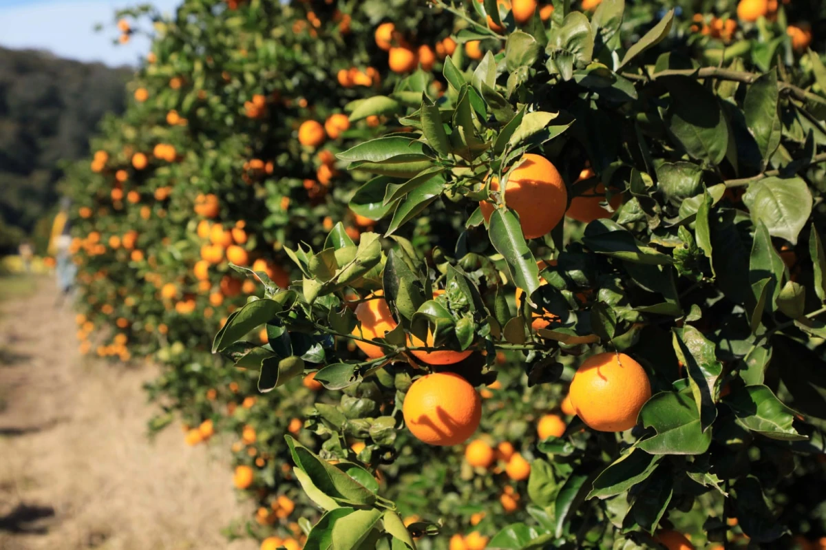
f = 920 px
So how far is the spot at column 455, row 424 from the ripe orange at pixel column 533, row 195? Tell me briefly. Somewhere around 8 inches.
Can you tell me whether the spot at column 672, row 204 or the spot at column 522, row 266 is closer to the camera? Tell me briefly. The spot at column 522, row 266 is in front.
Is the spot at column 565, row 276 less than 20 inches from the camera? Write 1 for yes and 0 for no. 0
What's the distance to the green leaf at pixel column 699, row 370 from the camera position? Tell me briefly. Looks like 31 inches.
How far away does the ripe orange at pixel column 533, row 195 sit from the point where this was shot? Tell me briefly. Depth: 31 inches.
